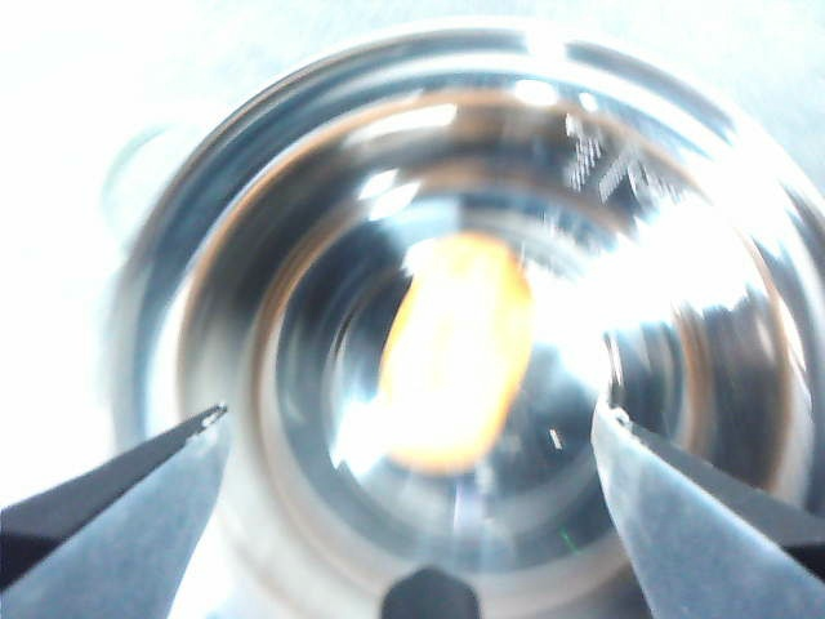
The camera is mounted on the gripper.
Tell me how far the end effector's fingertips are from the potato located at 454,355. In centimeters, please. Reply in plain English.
It measures 10.3cm.

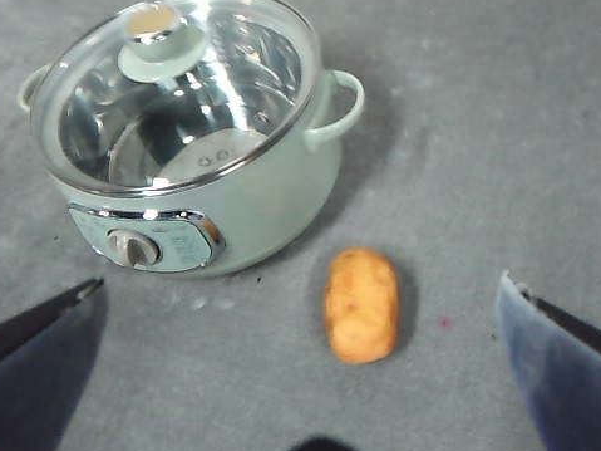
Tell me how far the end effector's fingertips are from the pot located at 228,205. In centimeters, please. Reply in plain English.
It measures 27.9cm.

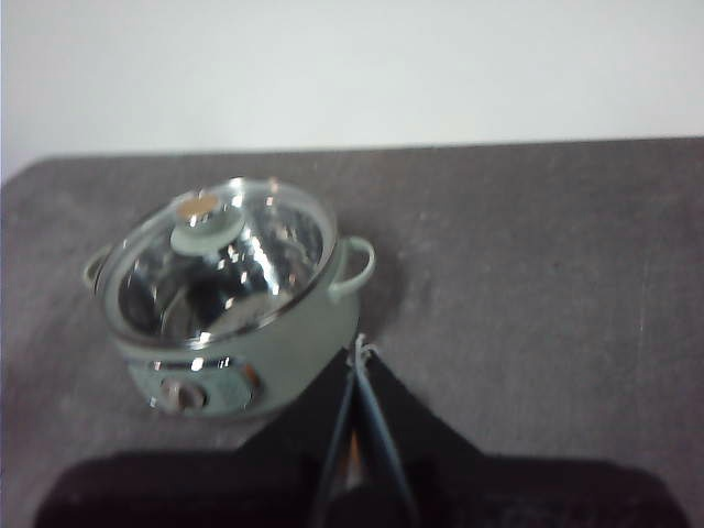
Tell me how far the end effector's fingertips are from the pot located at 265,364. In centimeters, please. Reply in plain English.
It measures 30.7cm.

